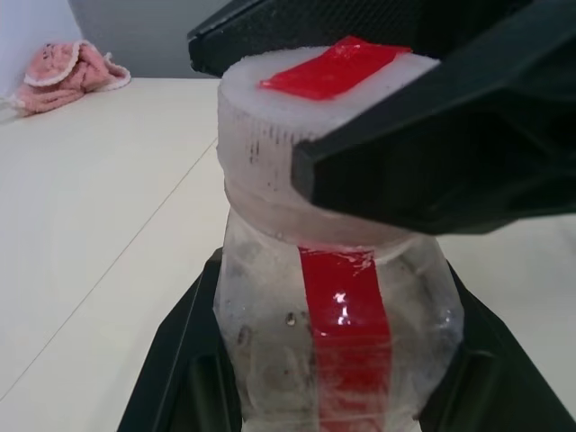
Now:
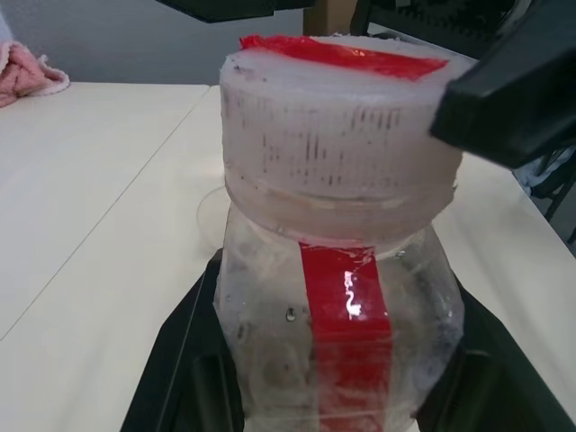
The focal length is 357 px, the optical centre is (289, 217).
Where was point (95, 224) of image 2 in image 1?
[153, 218]
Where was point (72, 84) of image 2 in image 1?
[133, 79]
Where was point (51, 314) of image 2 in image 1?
[112, 304]
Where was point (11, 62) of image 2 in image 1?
[80, 60]
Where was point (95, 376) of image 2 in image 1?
hidden
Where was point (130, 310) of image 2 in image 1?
hidden
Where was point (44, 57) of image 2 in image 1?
[109, 54]
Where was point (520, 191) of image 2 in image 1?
out of view
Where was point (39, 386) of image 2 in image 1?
[100, 374]
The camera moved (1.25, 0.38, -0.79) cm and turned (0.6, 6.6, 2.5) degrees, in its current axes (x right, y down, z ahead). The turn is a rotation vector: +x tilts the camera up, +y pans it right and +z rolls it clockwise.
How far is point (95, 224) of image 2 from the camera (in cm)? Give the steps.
Match in image 1: (153, 218)
Lens distortion: small
Corrected for the turn = (153, 218) rotated by (-0.6, -6.6, -2.5) degrees = (104, 229)
Shift in x = 104 - 95 = 9 px, too small to triangulate
Depth ~ 31.7 cm
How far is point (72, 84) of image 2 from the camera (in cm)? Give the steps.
Match in image 1: (133, 79)
Lens distortion: small
Corrected for the turn = (133, 79) rotated by (-0.6, -6.6, -2.5) degrees = (76, 83)
Shift in x = 76 - 72 = 4 px, too small to triangulate
Depth ~ 65.3 cm
